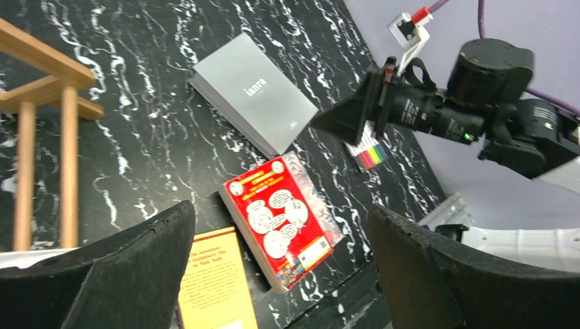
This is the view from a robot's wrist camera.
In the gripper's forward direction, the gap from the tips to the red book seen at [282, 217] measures 7 in.
